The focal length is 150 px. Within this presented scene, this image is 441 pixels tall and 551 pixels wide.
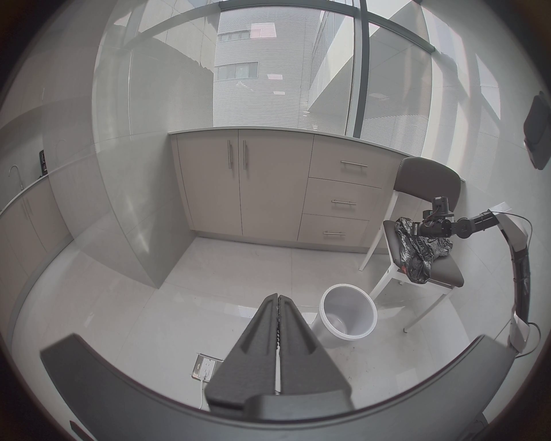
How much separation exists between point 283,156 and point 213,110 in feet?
2.899

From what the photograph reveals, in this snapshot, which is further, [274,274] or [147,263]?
[274,274]

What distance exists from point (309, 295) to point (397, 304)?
593mm

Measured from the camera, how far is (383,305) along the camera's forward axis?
70.0cm

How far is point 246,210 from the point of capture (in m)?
0.899

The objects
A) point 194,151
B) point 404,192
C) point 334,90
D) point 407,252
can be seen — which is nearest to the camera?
point 407,252

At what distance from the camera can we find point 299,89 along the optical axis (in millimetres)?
901

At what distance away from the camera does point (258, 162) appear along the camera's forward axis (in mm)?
736

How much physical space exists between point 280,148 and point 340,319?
2.976 feet

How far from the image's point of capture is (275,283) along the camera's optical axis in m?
0.839

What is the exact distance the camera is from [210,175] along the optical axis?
784 millimetres

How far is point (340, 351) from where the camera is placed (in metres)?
0.508

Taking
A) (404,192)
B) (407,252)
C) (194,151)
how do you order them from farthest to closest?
(194,151)
(404,192)
(407,252)

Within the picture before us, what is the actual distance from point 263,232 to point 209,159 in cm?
55.6

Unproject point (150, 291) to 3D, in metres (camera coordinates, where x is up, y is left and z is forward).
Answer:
(-0.412, 0.733, 0.663)

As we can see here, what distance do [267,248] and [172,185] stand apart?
30.04 inches

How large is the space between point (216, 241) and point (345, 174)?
991 mm

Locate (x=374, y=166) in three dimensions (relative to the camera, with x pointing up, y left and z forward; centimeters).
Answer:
(29.6, -53.7, 68.2)

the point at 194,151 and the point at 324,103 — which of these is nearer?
the point at 194,151

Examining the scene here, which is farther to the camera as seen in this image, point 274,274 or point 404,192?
point 274,274

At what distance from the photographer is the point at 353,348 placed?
513 millimetres

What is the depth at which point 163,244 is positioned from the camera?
0.742m

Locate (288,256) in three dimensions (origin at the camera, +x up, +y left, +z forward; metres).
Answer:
(-0.249, -0.095, 1.033)
